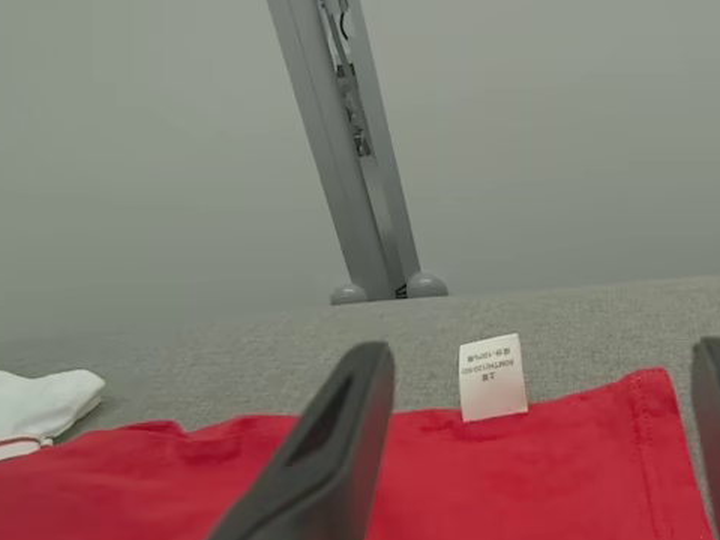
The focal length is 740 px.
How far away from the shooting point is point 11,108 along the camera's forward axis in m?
0.789

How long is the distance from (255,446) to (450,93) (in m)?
0.436

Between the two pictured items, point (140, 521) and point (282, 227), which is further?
point (282, 227)

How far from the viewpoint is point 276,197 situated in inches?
29.53

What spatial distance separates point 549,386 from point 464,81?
40.2 centimetres

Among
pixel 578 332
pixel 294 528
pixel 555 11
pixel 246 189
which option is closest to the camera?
pixel 294 528

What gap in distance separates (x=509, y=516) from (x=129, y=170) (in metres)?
0.629

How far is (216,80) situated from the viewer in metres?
0.714

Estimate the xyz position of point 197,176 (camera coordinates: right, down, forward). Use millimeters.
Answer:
(-151, -89, 764)

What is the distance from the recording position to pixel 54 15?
2.401ft

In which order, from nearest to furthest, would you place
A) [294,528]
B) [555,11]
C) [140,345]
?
[294,528], [140,345], [555,11]

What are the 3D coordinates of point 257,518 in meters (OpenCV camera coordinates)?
(-0.010, 0.026, 0.080)

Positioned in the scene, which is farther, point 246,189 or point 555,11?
point 246,189

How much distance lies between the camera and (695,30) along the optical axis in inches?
22.26

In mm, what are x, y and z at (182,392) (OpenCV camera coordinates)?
(-86, 61, 392)

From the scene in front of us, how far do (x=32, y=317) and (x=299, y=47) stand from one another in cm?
44.7

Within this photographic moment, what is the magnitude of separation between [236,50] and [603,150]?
0.335m

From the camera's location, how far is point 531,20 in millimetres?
608

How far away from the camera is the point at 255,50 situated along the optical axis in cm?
69.0

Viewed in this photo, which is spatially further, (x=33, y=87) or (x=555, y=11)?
(x=33, y=87)

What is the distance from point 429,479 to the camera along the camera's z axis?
0.266 metres

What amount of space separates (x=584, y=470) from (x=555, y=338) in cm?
11.2

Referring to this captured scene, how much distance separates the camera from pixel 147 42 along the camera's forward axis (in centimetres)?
71.7
